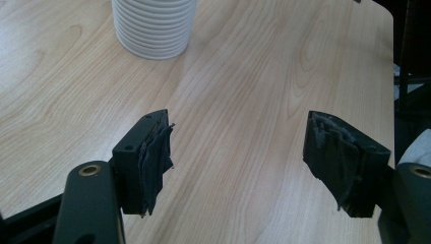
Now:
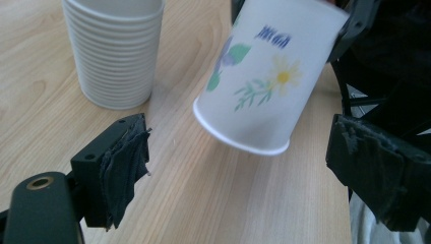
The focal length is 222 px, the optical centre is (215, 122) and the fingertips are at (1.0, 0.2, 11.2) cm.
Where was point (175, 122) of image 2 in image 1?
[212, 76]
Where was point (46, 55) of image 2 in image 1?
[81, 0]
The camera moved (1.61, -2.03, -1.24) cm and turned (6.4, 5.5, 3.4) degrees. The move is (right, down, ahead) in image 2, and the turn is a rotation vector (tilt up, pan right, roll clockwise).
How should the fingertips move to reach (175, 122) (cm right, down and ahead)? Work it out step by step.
Same point in image 1: (212, 76)
Lens distortion: small
With the camera's turn undone = (212, 76) rotated by (-6.4, -5.5, -3.4) degrees = (189, 102)
Disparity in y = 102 - 122 = -20 px
Pixels from centre = 102 - 122 = -20 px
Depth = (focal length * move down - pixels from centre * move ahead) / disparity = (222 * (-2.03) - (-20) * (-1.24)) / (-20) = (-450.66 - 24.8) / (-20) = -475.46 / (-20) = 23.8 cm
Right of the camera = (x - centre x) * depth / focal length = (175 - 215) * 23.8 / 222 = -4.3 cm
Down from the camera = (y - centre y) * depth / focal length = (122 - 122) * 23.8 / 222 = 0.0 cm
From the fingertips = (right, down, depth) - fingertips = (-4.3, 0.0, 23.8) - (1.0, 0.2, 11.2) = (-5.3, -0.2, 12.6) cm
Would closing now pinch that exact spot? no
